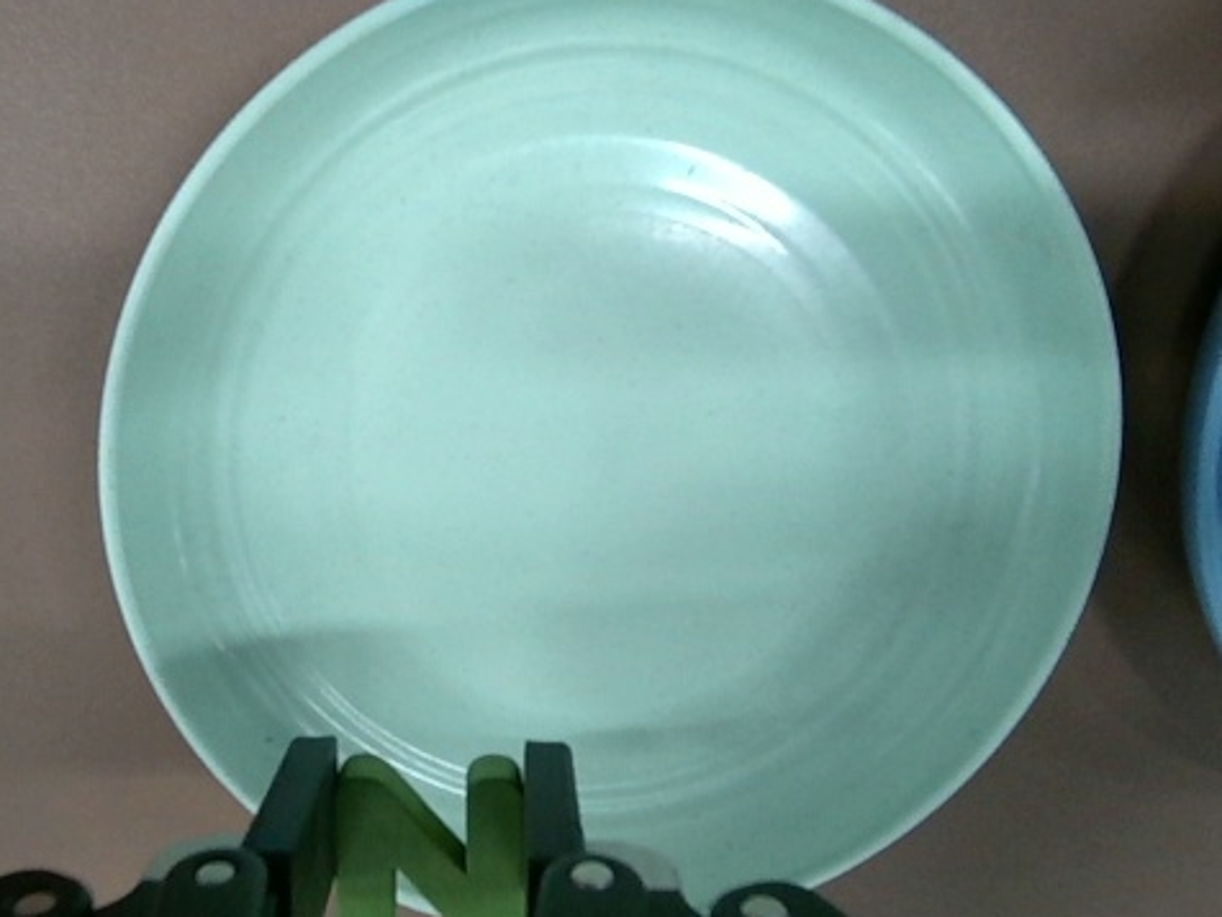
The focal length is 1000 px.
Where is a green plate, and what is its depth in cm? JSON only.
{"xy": [612, 376], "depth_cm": 20.7}
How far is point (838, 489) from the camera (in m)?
0.213
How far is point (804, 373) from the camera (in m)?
0.208
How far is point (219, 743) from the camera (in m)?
0.200
